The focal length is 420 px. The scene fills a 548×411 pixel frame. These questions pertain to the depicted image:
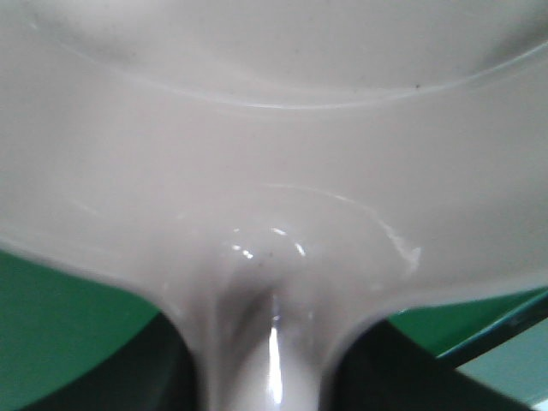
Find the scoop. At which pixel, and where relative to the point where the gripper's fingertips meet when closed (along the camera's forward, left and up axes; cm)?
[274, 154], offset (-0.3, -0.3, 3.9)

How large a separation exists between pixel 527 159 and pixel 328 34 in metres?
0.060

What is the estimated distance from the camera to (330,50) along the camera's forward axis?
11.3 cm

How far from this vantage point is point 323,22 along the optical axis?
110 millimetres

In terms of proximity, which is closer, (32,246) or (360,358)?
(360,358)

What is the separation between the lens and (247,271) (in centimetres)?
10.9

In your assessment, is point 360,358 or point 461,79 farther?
point 461,79

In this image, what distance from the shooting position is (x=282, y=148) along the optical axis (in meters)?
0.117

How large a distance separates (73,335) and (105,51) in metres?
0.202

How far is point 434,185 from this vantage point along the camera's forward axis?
0.111 m

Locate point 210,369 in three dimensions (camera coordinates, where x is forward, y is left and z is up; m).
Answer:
(0.069, 0.008, -0.030)

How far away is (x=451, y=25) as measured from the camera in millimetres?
112

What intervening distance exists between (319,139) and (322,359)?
62mm

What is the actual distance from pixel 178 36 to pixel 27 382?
1.009ft

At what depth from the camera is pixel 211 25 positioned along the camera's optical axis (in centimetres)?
11.2

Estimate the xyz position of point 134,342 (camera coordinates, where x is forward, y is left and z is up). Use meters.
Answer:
(0.080, 0.024, -0.029)

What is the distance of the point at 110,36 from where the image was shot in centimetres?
11.4

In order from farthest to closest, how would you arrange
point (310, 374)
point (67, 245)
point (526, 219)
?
point (67, 245), point (526, 219), point (310, 374)
